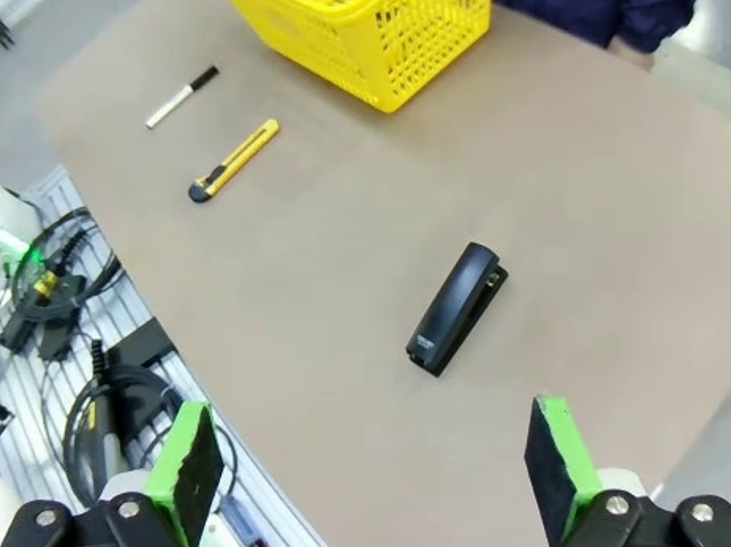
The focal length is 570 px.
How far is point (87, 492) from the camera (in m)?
0.678
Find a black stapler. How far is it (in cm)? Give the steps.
Location: (478, 275)
Edges: (419, 363), (492, 253)
Size in the image = sqrt((492 - 419)**2 + (363 - 253)**2) = 132 px
True size ~ 11.4 cm
Distance = focal length * true size / size in the image = 570 * 11.4 / 132 = 49.2 cm
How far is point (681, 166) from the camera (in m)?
0.532
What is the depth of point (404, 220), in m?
0.597
